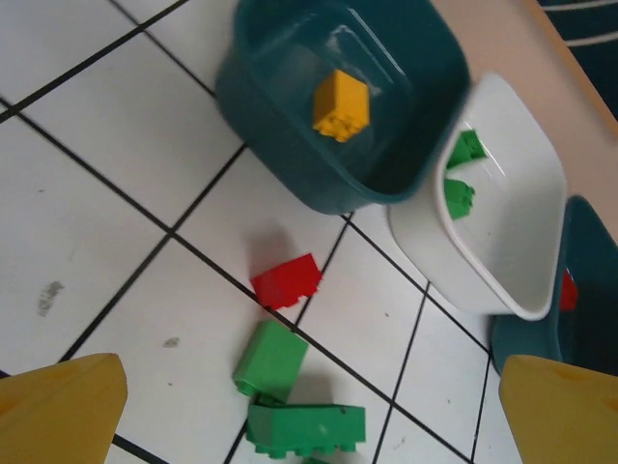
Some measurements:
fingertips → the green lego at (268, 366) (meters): 0.133
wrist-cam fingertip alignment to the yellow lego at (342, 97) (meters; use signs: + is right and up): (0.024, 0.036)
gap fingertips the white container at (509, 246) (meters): 0.383
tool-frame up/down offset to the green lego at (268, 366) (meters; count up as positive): -0.092
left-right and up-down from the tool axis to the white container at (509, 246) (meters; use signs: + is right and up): (0.214, -0.121)
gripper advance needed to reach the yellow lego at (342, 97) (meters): 0.243
